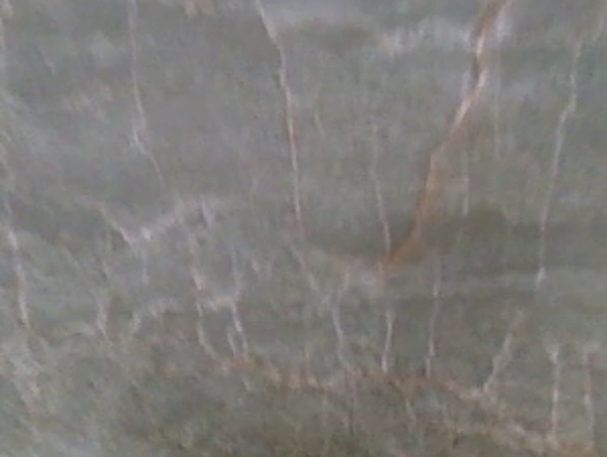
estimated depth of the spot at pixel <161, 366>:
11 cm.
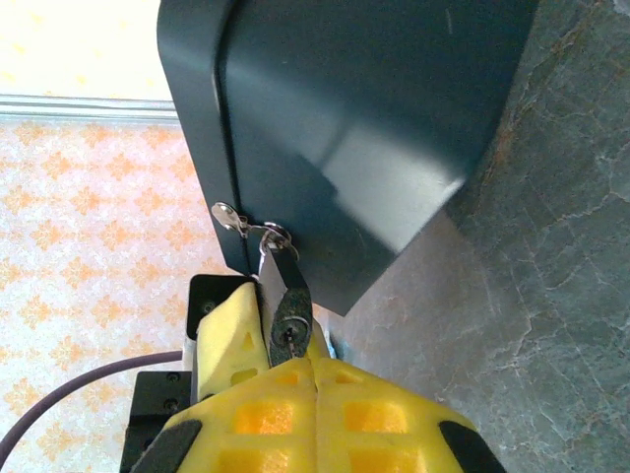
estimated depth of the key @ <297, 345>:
13 cm.
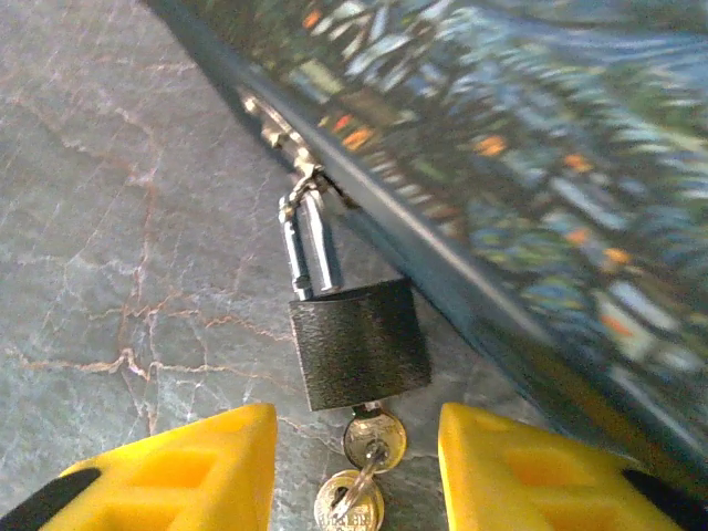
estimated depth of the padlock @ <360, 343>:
10 cm.
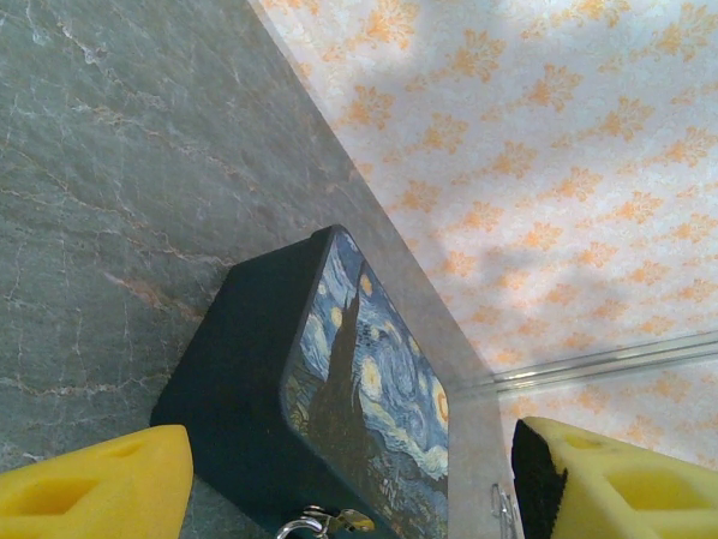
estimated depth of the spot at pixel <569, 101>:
52 cm.
